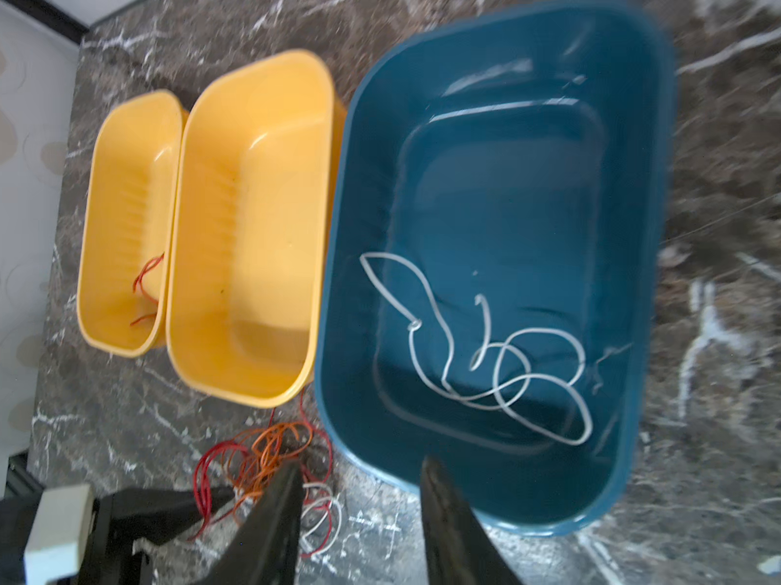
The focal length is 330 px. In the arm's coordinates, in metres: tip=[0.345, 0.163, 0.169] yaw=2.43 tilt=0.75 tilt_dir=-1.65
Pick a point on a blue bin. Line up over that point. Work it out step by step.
Blue bin: pixel (503, 173)
Spot straight below the gripper: (463, 390)
Gap right in the picture ≈ 0.032 m
Gap up in the picture ≈ 0.137 m
Picture right, in the arm's axes = (cos(yaw), sin(yaw)) = (cos(2.43), sin(2.43)) = (-0.757, 0.653)
Picture up, in the arm's axes = (-sin(yaw), cos(yaw)) = (-0.653, -0.757)
Move = gap right × picture right + gap up × picture up = 0.032 × (-0.757, 0.653) + 0.137 × (-0.653, -0.757) = (-0.114, -0.083) m
New position = tip + move = (0.345, 0.163) + (-0.114, -0.083) = (0.231, 0.080) m
Length of the move = √((-0.114)² + (-0.083)²) = 0.141 m
Lined up already (within 0.02 m)? 0.141 ≥ 0.02, so no
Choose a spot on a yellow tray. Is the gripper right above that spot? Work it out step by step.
Yellow tray: pixel (261, 143)
Spot straight below the gripper: (463, 390)
Gap right in the picture ≈ -0.188 m
Gap up in the picture ≈ 0.216 m
Picture right, in the arm's axes = (cos(yaw), sin(yaw)) = (cos(2.43), sin(2.43)) = (-0.757, 0.653)
Picture up, in the arm's axes = (-sin(yaw), cos(yaw)) = (-0.653, -0.757)
Move = gap right × picture right + gap up × picture up = -0.188 × (-0.757, 0.653) + 0.216 × (-0.653, -0.757) = (0.001, -0.286) m
New position = tip + move = (0.345, 0.163) + (0.001, -0.286) = (0.346, -0.123) m
Length of the move = √(0.001² + (-0.286)²) = 0.286 m
Lined up (within 0.02 m)? 0.286 ≥ 0.02, so no
